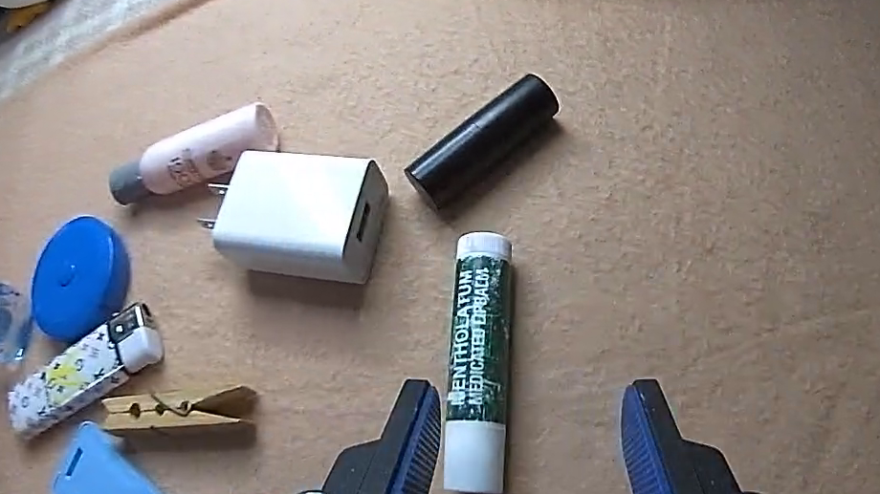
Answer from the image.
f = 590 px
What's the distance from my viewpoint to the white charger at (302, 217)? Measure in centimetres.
I'd say 16.1 cm.
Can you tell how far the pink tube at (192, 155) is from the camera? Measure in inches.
Approximately 7.2 in.
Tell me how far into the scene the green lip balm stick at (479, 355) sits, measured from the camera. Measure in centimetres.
It's roughly 14.9 cm from the lens.
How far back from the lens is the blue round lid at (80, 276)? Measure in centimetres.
I'd say 17.1 cm.
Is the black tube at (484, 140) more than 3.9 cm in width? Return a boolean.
False
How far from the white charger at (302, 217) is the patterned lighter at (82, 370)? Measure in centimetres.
Roughly 10.4 cm in a straight line.
